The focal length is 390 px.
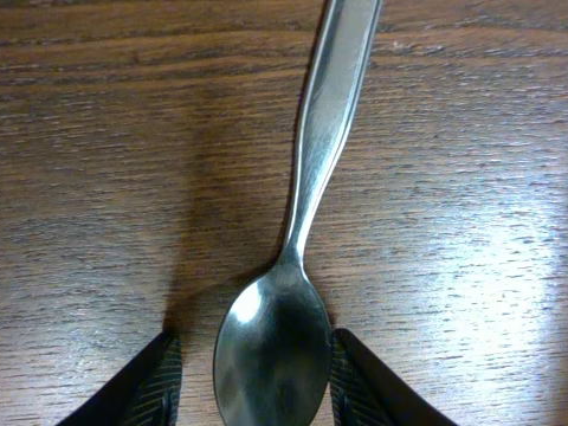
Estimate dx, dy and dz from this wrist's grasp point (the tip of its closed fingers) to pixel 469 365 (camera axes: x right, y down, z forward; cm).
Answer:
(5.8, 0.8, 1.3)

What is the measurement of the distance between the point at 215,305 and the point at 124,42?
59 mm

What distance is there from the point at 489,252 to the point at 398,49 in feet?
0.171

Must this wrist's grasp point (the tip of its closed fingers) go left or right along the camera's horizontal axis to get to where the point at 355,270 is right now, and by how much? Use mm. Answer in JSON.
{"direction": "right", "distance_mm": 24}

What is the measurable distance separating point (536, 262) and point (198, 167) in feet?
0.272

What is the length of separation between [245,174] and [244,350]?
42 millimetres

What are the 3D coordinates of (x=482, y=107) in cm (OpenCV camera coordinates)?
(3.9, -2.1, 7.9)

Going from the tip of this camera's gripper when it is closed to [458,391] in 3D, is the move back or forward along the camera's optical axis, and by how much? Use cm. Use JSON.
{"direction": "forward", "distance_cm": 1.7}

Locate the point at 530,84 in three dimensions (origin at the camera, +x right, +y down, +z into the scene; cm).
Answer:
(4.8, -2.5, 7.8)

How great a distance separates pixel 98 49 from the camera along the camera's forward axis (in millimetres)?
66

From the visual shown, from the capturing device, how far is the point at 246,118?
0.074 m

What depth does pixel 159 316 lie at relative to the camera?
0.091 meters

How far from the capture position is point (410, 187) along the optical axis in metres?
0.084

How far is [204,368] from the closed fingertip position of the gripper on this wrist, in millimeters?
16

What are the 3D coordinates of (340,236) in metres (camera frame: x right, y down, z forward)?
(0.012, 0.005, 0.087)

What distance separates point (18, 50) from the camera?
0.065 metres

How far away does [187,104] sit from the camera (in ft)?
0.236

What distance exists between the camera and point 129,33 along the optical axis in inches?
2.60

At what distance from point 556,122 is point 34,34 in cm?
10.2

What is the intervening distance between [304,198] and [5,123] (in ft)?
0.198

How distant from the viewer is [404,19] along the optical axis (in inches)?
2.78

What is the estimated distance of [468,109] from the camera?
79mm
